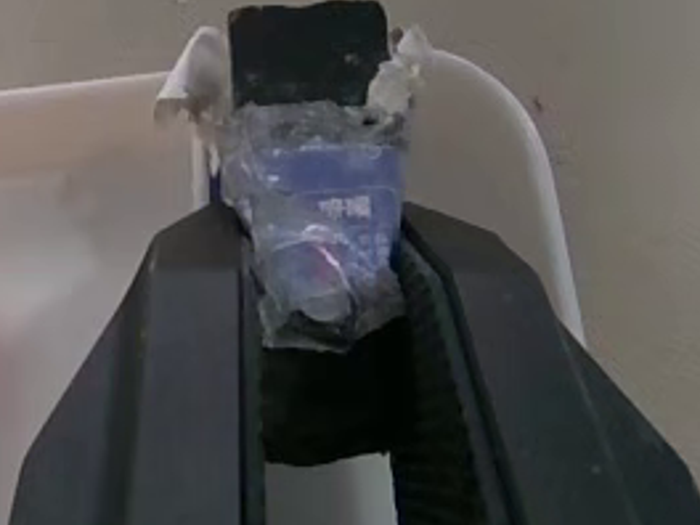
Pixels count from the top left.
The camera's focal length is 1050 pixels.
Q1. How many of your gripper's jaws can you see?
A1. I can see two jaws.

Q2. Depth-wise, the wrapped eraser at (316, 255) or the surface at (102, 91): which comes first? Reply in plain English.
A2. That's the wrapped eraser at (316, 255).

Q3. How far into the scene is the surface at (497, 239), counting from the camera? Reply in plain English.
A3. About 88 millimetres.

Q4. Would the surface at (128, 178) be farther from the viewpoint than the surface at (404, 269)?
A4. Yes

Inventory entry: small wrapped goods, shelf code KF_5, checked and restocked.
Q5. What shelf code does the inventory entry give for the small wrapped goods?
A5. The shelf code is KF_5.

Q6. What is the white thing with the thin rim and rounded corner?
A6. It looks like a white plastic tray or bin.

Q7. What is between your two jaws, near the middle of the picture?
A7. A small blue item in clear plastic wrap

